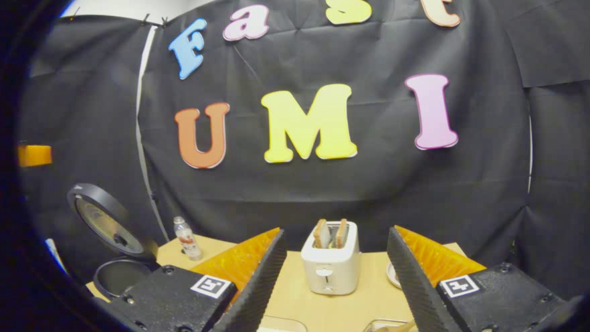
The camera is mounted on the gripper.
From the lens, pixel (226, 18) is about 78.1 centimetres away.
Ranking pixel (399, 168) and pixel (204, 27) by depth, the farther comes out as pixel (204, 27).
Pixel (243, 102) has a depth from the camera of 83.0 centimetres.
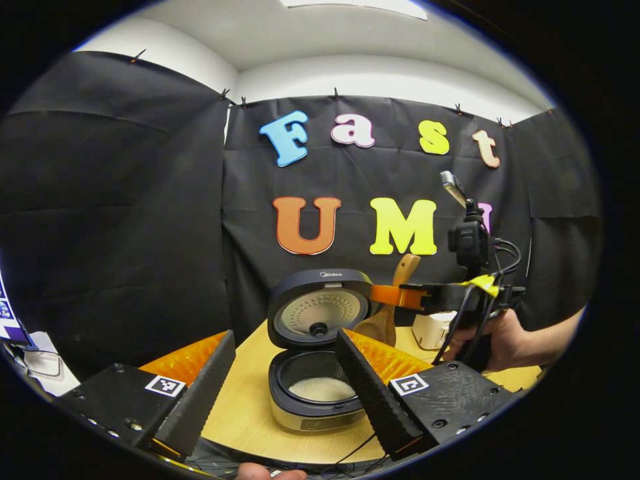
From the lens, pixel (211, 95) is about 78.4 centimetres away.
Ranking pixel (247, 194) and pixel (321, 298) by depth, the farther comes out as pixel (247, 194).
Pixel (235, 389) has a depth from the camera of 39.4 centimetres.
